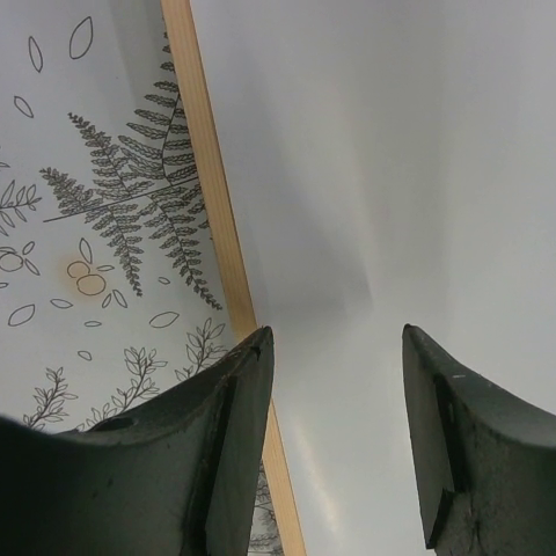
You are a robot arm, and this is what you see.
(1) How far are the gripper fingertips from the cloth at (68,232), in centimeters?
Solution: 9.4 centimeters
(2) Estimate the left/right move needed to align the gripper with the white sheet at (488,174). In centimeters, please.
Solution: right by 5.8 centimeters
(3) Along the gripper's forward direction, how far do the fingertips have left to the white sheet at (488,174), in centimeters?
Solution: 6.1 centimeters
